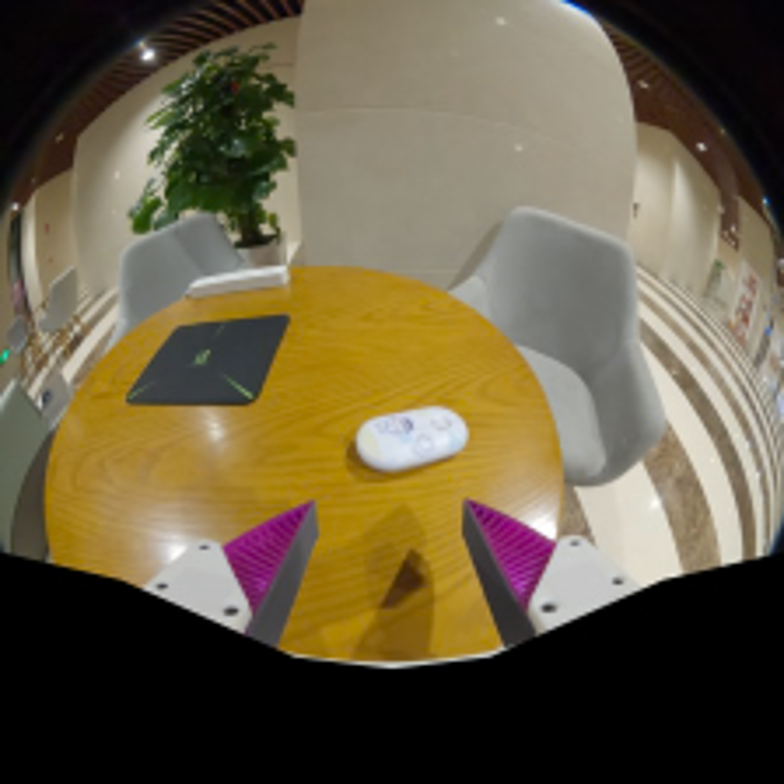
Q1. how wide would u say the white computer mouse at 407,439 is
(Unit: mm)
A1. around 49 millimetres

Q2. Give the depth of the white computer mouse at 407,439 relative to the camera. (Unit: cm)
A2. around 27 centimetres

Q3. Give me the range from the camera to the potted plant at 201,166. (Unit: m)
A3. around 0.98 metres

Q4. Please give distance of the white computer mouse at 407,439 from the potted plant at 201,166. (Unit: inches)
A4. around 67 inches

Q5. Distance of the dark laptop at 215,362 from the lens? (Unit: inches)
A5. around 15 inches

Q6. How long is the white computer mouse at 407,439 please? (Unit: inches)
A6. around 4 inches

